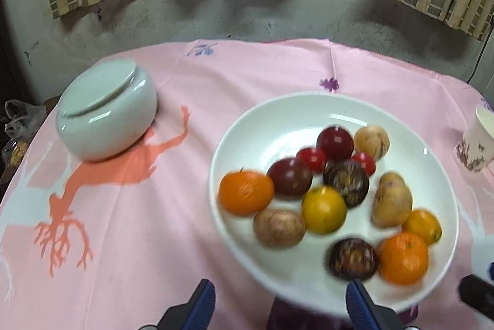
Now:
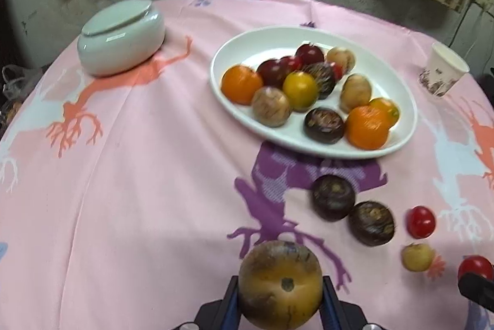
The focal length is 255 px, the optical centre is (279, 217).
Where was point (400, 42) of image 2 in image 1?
[432, 97]
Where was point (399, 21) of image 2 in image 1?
[420, 53]
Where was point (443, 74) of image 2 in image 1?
[485, 151]
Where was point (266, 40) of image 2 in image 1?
[279, 117]
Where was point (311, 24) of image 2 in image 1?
[333, 81]
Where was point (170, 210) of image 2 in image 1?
out of view
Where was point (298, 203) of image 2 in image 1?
out of view
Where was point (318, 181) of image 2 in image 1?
out of view
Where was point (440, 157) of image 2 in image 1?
[475, 262]
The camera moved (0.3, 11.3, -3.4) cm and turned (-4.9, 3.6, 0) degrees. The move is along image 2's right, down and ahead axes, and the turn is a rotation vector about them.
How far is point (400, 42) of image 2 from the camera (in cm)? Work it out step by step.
Same point in image 1: (432, 97)
Lens distortion: too large to triangulate
Depth by eye ≈ 38.6 cm
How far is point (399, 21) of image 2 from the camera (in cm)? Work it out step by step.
Same point in image 1: (420, 53)
Lens distortion: too large to triangulate
Depth by eye ≈ 73.8 cm
